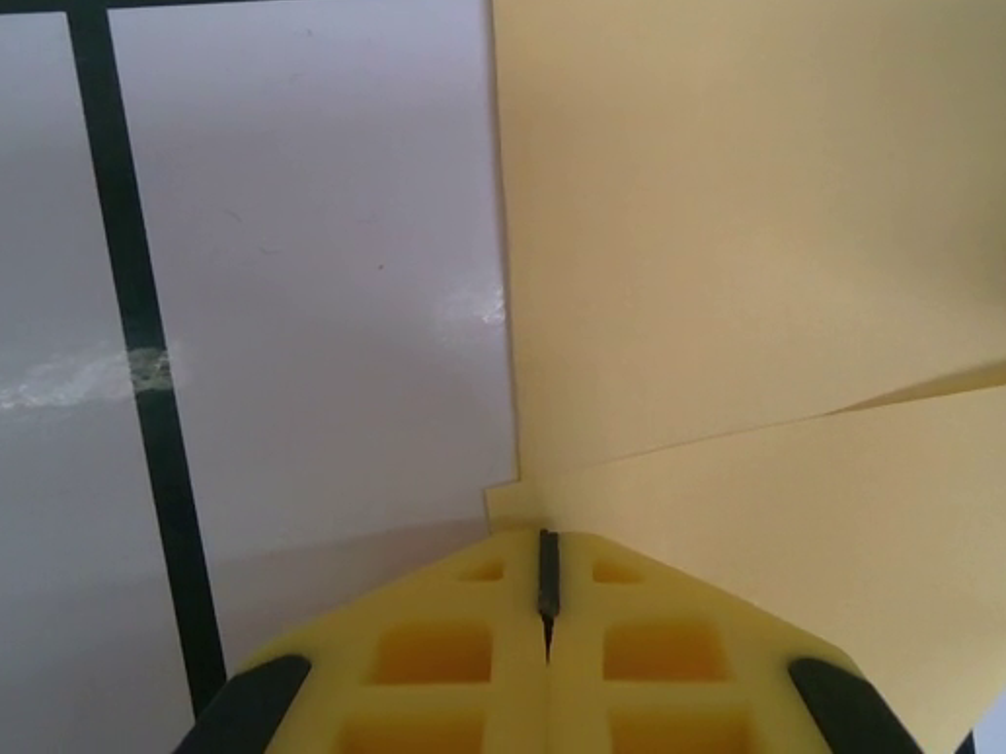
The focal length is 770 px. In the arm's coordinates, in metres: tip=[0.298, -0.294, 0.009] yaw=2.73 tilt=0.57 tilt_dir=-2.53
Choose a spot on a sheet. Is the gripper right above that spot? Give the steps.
Sheet: at (796, 170)
Spot straight below the gripper: (545, 567)
Gap right in the image: about 0.034 m
Gap up in the image: about 0.051 m
Image right, in the arm's axes = (cos(yaw), sin(yaw)) = (cos(2.73), sin(2.73)) = (-0.916, 0.400)
Image up, in the arm's axes = (-sin(yaw), cos(yaw)) = (-0.400, -0.916)
Move = gap right * image right + gap up * image up = 0.034 * (-0.916, 0.400) + 0.051 * (-0.400, -0.916) = (-0.052, -0.033) m
New position = tip + move = (0.298, -0.294) + (-0.052, -0.033) = (0.246, -0.327) m
Length of the move = sqrt((-0.052)^2 + (-0.033)^2) = 0.062 m
Lined up (within 0.02 m)? 0.062 >= 0.02, so no
